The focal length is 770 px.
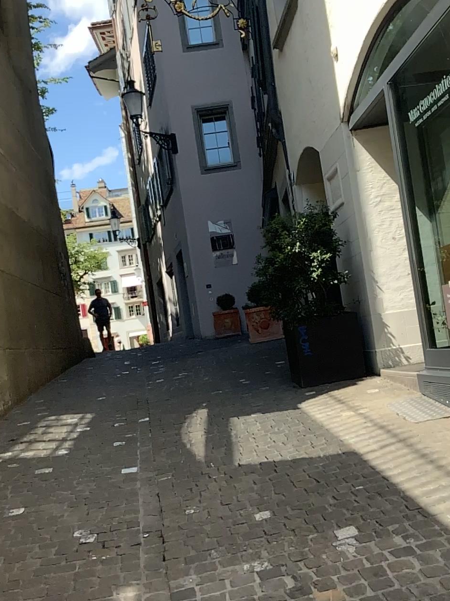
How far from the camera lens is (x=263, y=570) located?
3137 mm

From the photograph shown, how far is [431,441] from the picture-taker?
175 inches

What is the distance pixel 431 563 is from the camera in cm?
292

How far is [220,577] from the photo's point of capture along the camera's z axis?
3144 mm

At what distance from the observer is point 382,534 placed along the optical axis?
10.7 ft

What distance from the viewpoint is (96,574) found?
11.0 ft

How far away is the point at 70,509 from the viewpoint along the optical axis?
427 cm

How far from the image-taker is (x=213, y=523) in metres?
3.78

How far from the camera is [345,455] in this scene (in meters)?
4.42
